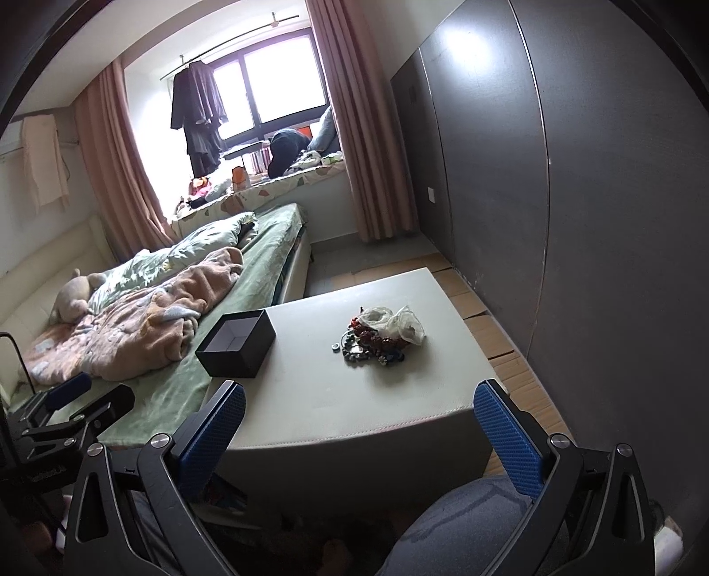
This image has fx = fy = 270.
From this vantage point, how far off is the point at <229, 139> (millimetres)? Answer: That's 2292 mm.
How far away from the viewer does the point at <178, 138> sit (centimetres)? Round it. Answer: 195 cm, roughly.
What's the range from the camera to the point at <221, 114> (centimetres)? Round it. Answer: Roughly 186 cm.
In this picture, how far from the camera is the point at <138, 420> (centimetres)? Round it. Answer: I'd estimate 36 cm.
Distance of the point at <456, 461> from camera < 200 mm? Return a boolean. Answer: False
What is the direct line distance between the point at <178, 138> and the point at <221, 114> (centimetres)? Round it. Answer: Looks like 57 cm.
